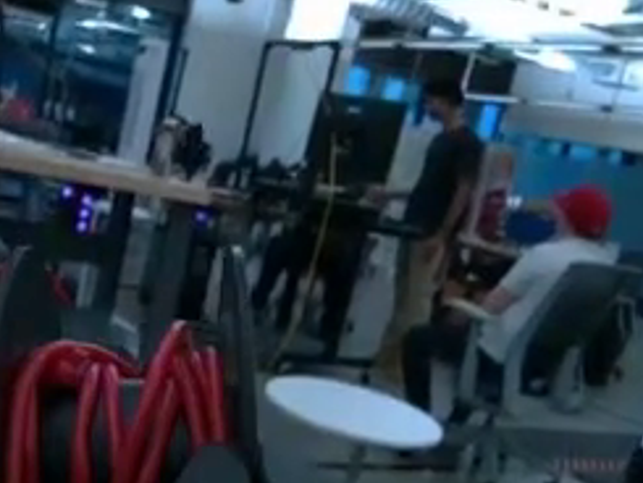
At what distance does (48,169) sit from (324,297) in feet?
6.874

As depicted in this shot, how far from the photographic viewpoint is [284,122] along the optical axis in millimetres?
5315

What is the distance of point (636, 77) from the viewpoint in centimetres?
554.2

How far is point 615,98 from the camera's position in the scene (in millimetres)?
5549

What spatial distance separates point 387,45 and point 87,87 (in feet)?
6.500

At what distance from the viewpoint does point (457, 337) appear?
12.614ft

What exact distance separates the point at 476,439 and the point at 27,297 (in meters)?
3.688

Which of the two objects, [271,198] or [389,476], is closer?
[389,476]

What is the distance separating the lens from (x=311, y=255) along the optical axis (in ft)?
14.116

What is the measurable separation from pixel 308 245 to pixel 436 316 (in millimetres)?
757

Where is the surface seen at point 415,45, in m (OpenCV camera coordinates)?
(0.540, -1.187, 5.606)

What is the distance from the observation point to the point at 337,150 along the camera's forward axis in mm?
4355

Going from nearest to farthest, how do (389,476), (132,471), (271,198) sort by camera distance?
(132,471), (389,476), (271,198)

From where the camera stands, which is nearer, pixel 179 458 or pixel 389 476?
pixel 179 458

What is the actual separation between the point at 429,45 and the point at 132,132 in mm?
2049

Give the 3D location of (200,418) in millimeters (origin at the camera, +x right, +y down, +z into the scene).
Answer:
(-16, 24, 112)

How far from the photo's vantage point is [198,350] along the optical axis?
4.70 inches

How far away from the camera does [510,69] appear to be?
18.561ft

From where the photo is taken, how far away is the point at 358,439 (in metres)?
1.808

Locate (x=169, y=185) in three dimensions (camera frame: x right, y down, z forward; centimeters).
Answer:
(-47.0, -17.1, 259.4)

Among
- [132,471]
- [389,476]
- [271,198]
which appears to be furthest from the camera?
[271,198]

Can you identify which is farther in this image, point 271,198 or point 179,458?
point 271,198

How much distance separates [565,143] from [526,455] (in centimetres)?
232.2
